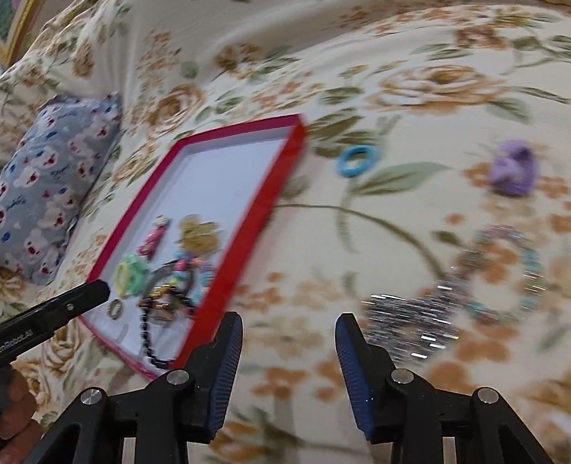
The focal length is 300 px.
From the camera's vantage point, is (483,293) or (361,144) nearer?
(483,293)

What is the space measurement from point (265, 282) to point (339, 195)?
0.090 m

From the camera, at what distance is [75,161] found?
586mm

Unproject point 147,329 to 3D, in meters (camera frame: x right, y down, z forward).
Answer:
(-0.121, 0.084, 0.232)

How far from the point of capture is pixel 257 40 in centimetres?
47.1

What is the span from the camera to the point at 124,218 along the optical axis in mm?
339

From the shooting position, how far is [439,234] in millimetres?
170

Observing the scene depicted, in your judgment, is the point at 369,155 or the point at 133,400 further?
the point at 369,155

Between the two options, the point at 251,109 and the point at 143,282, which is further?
the point at 251,109

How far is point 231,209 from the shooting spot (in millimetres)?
287

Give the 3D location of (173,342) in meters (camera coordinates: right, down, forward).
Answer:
(-0.089, 0.087, 0.215)

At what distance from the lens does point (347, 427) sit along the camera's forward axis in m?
0.118

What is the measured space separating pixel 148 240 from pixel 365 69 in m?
0.339

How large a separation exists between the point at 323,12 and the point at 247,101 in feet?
0.689

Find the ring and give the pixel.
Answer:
[115,309]

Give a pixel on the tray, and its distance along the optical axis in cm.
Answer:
[270,201], 25.7 cm

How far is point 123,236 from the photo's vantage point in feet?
1.102

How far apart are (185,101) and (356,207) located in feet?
1.657

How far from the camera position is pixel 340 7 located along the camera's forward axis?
15.56 inches
